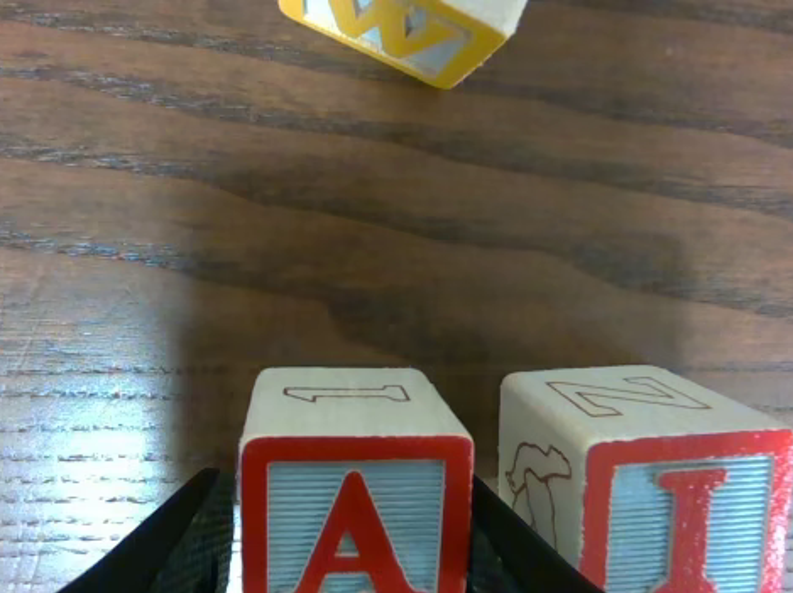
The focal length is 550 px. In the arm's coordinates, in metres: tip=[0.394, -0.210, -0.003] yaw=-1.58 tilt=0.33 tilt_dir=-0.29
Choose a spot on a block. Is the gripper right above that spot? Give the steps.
Block: at (354, 443)
Going straight down, the gripper lands at: (327, 498)
Offset right in the picture ≈ 0.001 m
Offset up in the picture ≈ 0.020 m
Picture right, in the arm's axes = (cos(yaw), sin(yaw)) = (cos(-1.58), sin(-1.58)) = (-0.009, -1.000)
Picture up, in the arm's axes = (-sin(yaw), cos(yaw)) = (1.000, -0.009)
Move = offset right × picture right + offset up × picture up = 0.001 × (-0.009, -1.000) + 0.020 × (1.000, -0.009) = (0.020, -0.001) m
Target = tip + move = (0.394, -0.210) + (0.020, -0.001) = (0.414, -0.211) m
Distance to move = √(0.020² + (-0.001)²) = 0.02002 m
Lined up (within 0.02 m)? 0.02002 ≥ 0.02, so no
